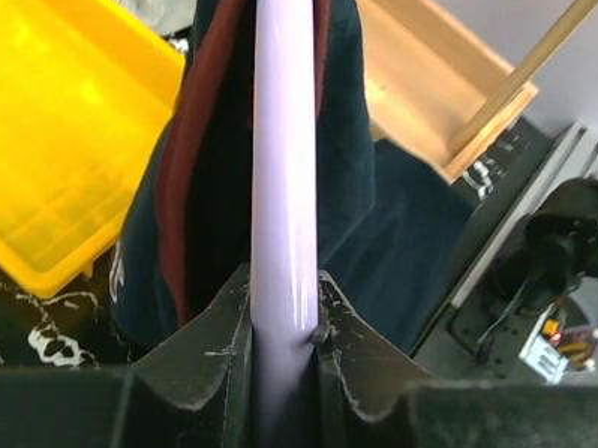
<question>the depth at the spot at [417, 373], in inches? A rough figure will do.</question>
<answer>3 in.</answer>
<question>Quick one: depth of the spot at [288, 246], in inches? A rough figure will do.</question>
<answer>4 in.</answer>
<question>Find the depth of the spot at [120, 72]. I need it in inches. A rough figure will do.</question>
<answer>23 in.</answer>
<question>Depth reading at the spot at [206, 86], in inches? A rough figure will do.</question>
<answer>6 in.</answer>
